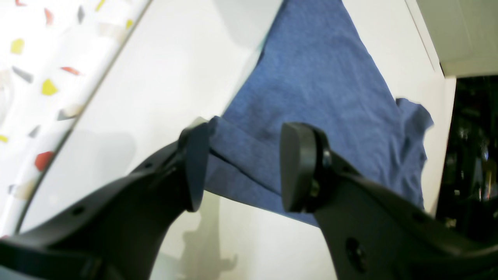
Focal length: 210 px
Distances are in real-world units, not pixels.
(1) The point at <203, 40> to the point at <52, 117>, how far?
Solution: 14.8 centimeters.
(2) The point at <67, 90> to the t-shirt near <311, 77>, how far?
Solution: 27.9 centimeters.
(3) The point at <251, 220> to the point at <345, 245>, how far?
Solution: 21.2 centimeters.
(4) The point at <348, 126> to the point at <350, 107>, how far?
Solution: 3.5 centimeters.
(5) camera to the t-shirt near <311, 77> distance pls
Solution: 31.3 centimeters.
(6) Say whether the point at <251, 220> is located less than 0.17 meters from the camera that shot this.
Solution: No.
